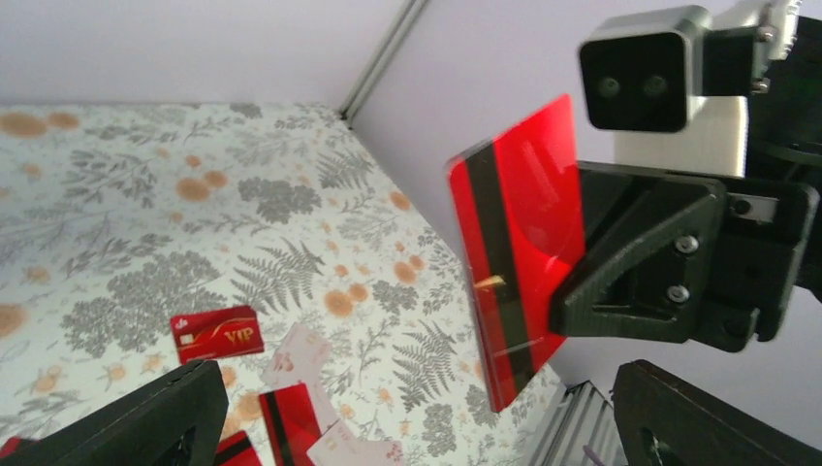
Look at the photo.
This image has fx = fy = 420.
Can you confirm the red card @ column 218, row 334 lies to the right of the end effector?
no

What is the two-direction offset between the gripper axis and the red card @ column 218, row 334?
left: 8.3 in, then down: 8.3 in

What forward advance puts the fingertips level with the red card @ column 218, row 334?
11.0 in

